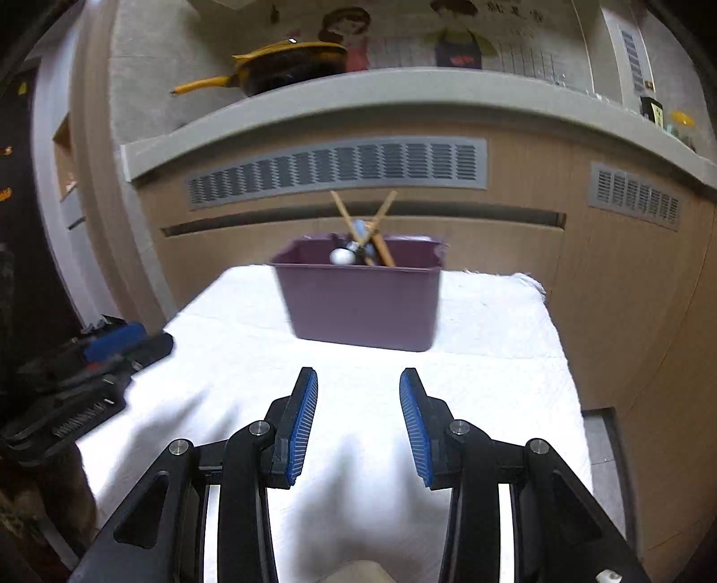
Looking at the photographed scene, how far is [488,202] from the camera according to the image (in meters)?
0.380

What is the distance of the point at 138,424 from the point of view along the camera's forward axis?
227 millimetres

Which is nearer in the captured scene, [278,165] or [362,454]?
[362,454]

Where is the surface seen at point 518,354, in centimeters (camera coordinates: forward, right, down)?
(27.8, 18.7, 5.8)

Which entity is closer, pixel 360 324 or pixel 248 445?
pixel 248 445

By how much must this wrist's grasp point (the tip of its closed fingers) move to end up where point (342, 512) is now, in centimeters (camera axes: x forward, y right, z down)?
(3.7, -1.2, 12.1)

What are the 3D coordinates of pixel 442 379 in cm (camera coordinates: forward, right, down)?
(27.0, 8.9, 7.8)

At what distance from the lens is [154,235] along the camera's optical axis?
1.919ft

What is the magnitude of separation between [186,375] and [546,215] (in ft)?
1.949

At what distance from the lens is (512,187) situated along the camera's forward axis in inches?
13.99

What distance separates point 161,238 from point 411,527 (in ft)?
2.572

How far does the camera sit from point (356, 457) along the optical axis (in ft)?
0.684

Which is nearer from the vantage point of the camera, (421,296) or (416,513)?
(416,513)

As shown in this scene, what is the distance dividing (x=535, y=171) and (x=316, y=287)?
1.235 feet

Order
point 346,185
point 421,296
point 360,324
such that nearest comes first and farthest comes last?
point 421,296 < point 360,324 < point 346,185

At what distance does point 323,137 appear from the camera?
1.267 feet

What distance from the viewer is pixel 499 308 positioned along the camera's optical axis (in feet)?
1.161

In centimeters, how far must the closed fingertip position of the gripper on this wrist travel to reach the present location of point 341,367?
17.6

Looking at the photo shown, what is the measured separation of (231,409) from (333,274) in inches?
7.08

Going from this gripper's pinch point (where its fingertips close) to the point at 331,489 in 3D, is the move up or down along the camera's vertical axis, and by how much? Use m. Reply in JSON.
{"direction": "down", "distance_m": 0.111}

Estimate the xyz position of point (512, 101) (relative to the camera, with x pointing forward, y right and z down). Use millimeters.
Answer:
(263, 219, -287)

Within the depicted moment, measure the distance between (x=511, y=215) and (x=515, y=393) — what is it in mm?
297

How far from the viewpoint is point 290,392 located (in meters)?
0.275

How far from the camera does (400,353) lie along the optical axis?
0.310m

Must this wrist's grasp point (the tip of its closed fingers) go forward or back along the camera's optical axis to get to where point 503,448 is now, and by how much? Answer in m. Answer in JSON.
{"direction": "back", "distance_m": 0.060}

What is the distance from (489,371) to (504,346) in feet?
0.159

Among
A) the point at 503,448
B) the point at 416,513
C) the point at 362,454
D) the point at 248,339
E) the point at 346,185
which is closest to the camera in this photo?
the point at 503,448
